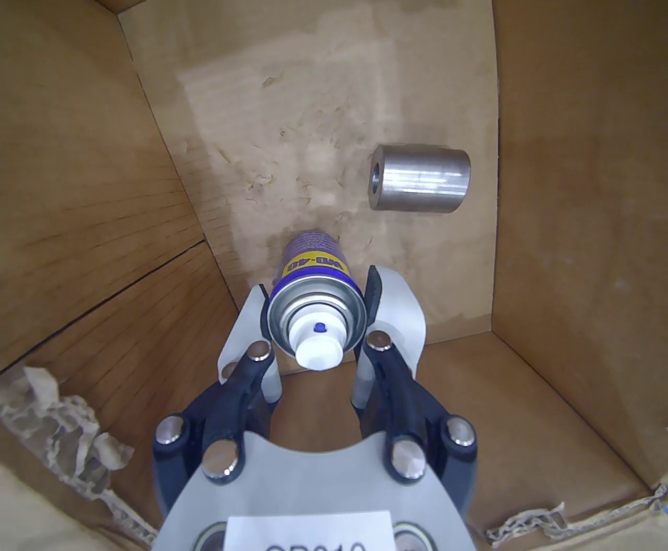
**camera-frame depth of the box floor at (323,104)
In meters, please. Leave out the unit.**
0.167

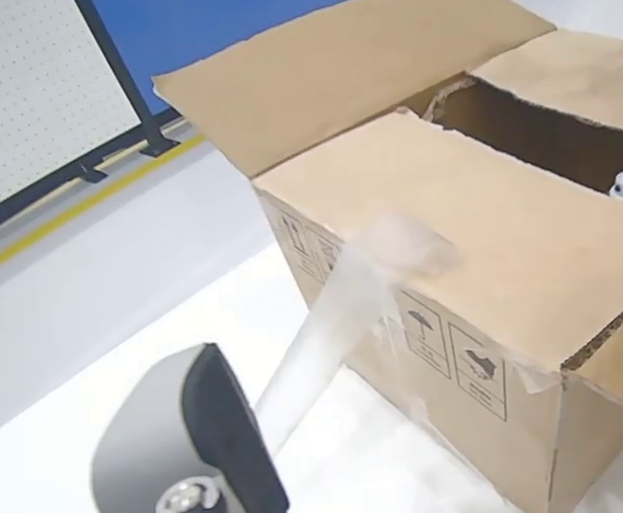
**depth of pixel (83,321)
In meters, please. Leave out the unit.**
1.685

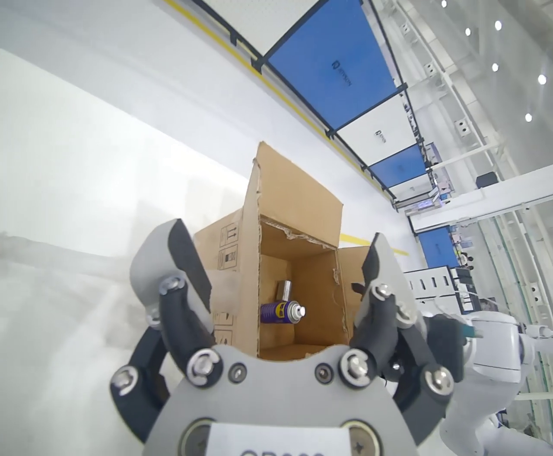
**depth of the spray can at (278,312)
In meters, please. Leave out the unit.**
0.434

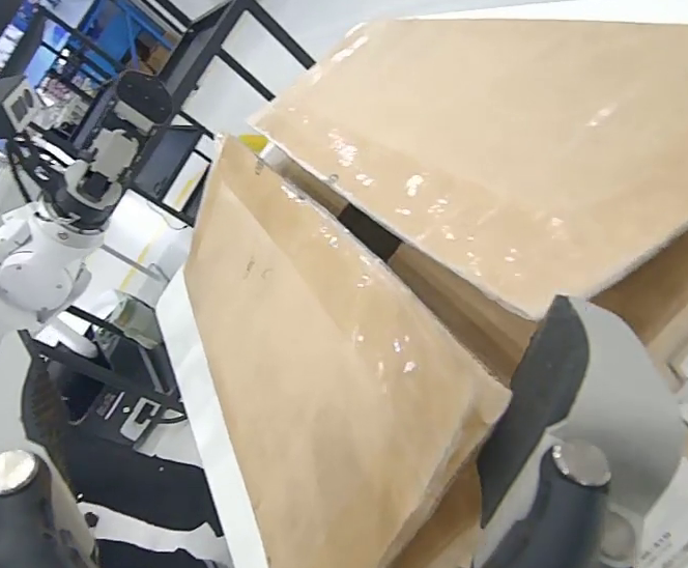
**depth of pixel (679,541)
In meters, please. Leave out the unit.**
0.226

